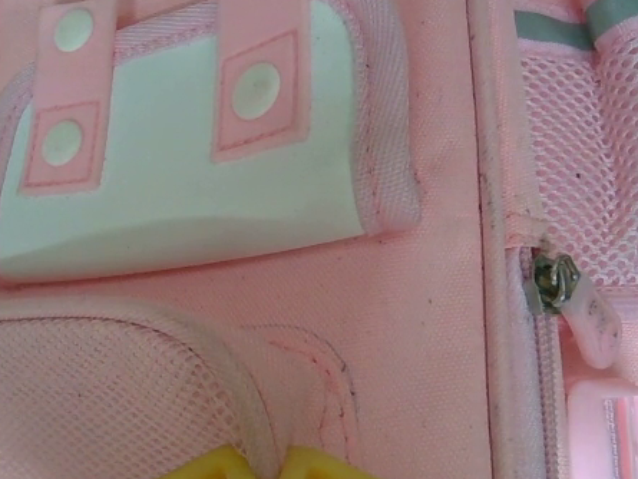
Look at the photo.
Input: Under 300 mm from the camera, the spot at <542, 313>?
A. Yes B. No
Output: A
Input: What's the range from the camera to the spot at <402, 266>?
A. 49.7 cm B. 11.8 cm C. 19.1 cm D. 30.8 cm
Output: B
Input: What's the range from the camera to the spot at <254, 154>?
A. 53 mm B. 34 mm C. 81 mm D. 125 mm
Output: D
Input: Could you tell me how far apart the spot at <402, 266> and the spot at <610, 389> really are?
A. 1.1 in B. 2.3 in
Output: B
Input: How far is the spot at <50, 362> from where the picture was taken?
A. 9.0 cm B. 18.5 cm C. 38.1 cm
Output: A
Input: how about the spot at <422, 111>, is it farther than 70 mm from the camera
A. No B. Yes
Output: B
